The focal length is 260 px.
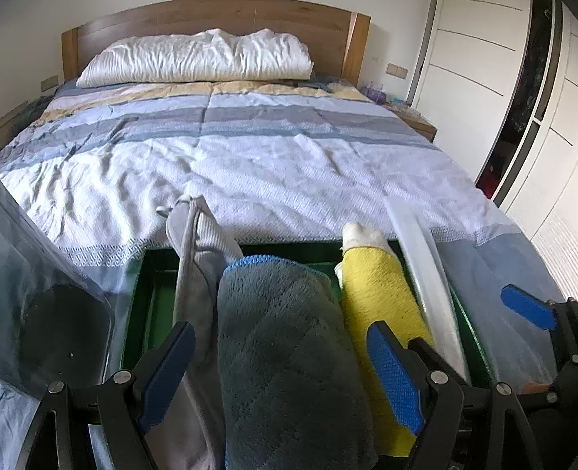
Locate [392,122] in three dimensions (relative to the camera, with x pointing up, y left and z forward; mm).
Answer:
(368, -332, 730)

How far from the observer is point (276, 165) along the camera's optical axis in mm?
384

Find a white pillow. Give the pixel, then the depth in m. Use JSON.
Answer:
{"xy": [198, 60], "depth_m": 0.785}

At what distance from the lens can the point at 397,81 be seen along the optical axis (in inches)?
55.66

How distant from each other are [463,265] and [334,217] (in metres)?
0.184

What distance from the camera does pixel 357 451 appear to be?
0.304ft

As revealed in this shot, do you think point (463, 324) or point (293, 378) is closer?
point (293, 378)

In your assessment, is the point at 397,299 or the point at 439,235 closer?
the point at 397,299

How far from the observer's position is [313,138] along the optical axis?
1.668 feet

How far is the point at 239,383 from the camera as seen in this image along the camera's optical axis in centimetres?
11.9

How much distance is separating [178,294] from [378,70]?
69.49 inches

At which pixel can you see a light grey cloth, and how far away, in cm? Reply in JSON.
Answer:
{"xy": [194, 293], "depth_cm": 16.5}

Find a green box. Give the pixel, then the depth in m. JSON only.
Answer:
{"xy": [148, 293], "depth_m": 0.198}

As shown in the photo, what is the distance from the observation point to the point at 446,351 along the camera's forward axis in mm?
169

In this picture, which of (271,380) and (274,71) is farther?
(274,71)

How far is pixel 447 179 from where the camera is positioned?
0.471m

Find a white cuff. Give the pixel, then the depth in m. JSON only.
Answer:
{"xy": [362, 236], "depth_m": 0.209}

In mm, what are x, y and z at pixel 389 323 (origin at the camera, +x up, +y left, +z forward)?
(-60, -70, 160)

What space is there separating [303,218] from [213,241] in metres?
0.139

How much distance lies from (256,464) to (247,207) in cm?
25.8

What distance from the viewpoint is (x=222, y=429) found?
11.2 centimetres
